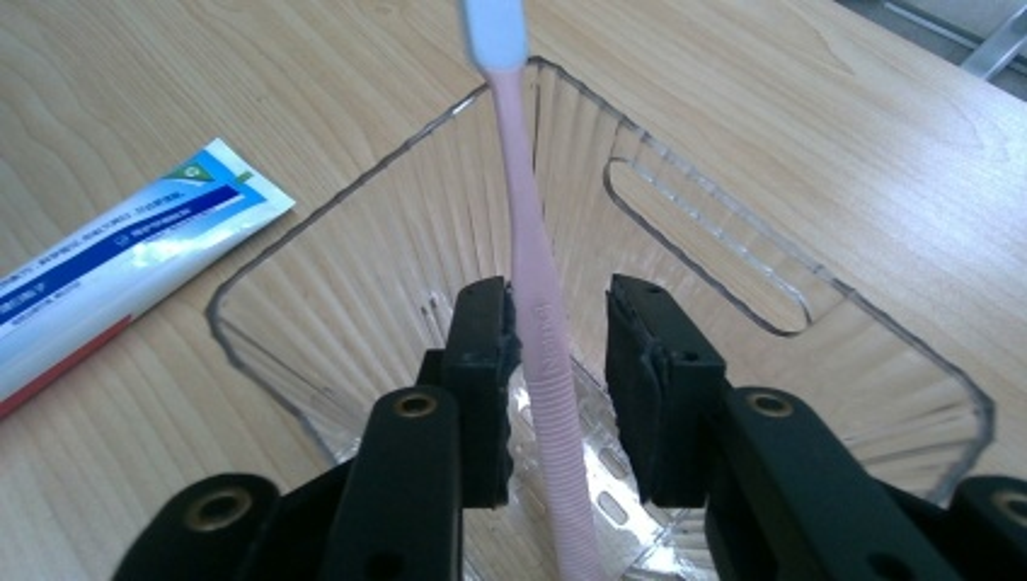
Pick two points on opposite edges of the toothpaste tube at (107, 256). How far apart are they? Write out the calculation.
Physical size ≈ 4.0 cm
Opposite edges: (85, 226), (145, 308)
Size in pixels = √((145 - 85)² + (308 - 226)²) = 102 px
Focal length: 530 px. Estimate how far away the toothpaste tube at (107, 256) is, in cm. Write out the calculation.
Depth = focal length × physical size / size in pixels = 530 × 4.0 / 102 = 20.8 cm
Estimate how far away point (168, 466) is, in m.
0.19
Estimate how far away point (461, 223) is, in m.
0.14
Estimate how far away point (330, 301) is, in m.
0.13
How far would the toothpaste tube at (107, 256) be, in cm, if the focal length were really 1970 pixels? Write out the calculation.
Depth = focal length × physical size / size in pixels = 1970 × 4.0 / 102 = 77.3 cm
